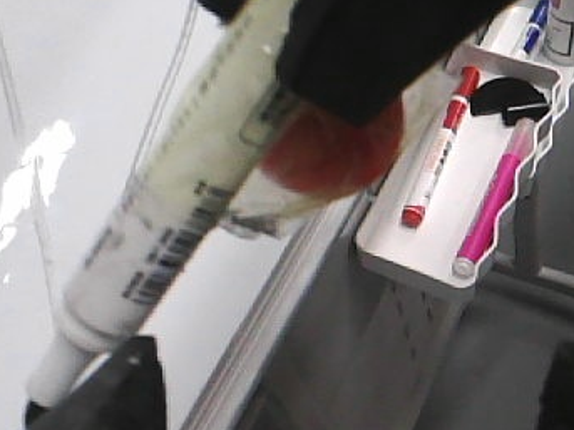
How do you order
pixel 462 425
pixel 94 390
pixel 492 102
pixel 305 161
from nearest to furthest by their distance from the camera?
1. pixel 94 390
2. pixel 305 161
3. pixel 492 102
4. pixel 462 425

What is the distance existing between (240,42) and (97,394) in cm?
5.7

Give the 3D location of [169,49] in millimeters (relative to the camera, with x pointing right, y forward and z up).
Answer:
(-51, 359, 72)

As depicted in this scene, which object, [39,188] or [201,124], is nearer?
[201,124]

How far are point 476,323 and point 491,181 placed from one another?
0.721 meters

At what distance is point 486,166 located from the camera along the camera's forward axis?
1.882 feet

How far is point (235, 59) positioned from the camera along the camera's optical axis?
12.5 centimetres

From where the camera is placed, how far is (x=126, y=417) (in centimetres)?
9.8

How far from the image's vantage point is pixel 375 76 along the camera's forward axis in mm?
117

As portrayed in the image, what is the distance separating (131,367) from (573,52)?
61.8 centimetres

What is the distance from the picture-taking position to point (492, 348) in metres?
1.217

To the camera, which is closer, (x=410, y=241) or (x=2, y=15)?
(x=2, y=15)

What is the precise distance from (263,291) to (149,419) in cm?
25.9

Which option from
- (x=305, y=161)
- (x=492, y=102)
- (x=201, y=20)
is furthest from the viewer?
(x=492, y=102)

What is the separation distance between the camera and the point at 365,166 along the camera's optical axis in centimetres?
14.0

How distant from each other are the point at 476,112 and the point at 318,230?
26.4 centimetres

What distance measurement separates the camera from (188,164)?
0.126m

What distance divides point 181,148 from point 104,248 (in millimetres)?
20

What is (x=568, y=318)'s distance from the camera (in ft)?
3.989

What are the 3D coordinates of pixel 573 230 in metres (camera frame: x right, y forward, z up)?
(0.456, 1.291, -0.025)

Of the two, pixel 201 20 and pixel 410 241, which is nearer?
pixel 201 20

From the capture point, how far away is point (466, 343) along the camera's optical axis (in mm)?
1231

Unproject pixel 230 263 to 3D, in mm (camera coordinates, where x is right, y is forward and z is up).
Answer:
(-24, 361, -21)
